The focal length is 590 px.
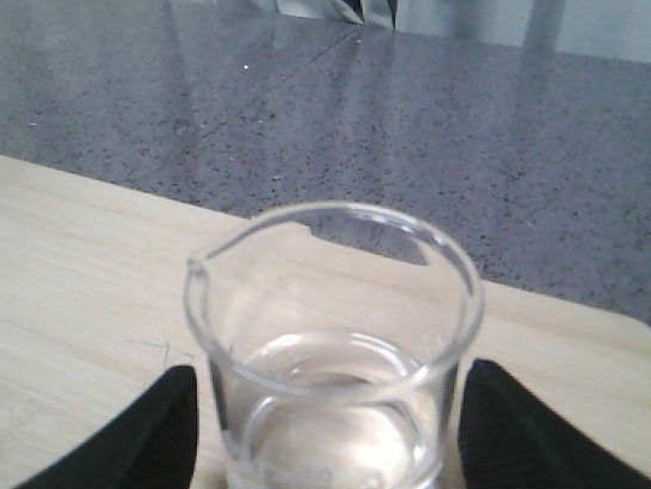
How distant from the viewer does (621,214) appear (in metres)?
0.261

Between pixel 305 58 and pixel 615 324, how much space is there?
0.319m

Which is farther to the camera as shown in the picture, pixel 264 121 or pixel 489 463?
pixel 264 121

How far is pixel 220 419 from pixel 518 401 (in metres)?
0.074

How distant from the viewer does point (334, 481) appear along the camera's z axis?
9.9 centimetres

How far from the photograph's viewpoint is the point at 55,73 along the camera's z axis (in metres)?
0.396

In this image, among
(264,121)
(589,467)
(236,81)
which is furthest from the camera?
(236,81)

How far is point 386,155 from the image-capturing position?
1.004ft

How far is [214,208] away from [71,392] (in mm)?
121

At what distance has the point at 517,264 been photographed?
23.0 cm

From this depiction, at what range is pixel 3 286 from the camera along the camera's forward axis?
0.190m

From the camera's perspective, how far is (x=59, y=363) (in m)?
0.164

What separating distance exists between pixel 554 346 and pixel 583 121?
221mm

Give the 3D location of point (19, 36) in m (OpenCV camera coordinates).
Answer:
(-0.235, -0.160, 0.461)

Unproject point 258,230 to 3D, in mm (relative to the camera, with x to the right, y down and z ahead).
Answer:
(-14, -3, 125)

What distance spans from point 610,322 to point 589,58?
0.329m

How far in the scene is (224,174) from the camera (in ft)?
0.943

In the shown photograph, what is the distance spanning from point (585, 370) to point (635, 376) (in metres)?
0.013

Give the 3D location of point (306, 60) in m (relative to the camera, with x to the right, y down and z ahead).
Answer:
(-0.013, -0.134, 0.429)

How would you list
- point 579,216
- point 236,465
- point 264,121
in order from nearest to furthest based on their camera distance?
point 236,465 < point 579,216 < point 264,121

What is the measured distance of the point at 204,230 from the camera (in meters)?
0.217

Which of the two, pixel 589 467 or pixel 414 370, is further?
pixel 414 370

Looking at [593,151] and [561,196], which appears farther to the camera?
[593,151]
